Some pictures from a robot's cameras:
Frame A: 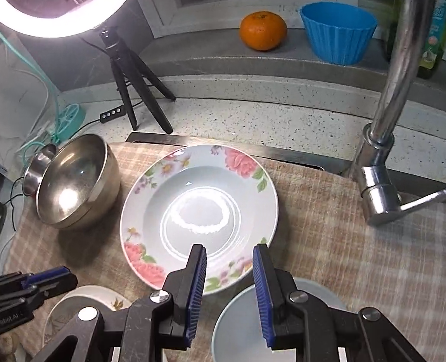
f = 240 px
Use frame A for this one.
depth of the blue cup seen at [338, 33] ~23.2 centimetres
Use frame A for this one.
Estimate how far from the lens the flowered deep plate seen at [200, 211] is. ~28.1 centimetres
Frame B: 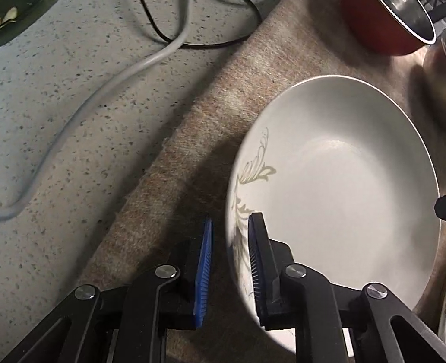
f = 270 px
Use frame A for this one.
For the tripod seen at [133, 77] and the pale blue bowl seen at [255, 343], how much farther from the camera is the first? ~14.7 centimetres
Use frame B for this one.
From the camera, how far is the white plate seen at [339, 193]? ~16.6 centimetres
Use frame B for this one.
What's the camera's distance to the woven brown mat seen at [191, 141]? ~14.6 centimetres
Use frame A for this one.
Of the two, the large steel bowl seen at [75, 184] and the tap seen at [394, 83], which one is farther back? the large steel bowl
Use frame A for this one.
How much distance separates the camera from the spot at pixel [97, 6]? ~21.3 centimetres
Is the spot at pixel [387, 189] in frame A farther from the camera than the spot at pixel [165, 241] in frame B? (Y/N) Y
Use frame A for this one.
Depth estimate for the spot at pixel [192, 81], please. ~40.9 centimetres
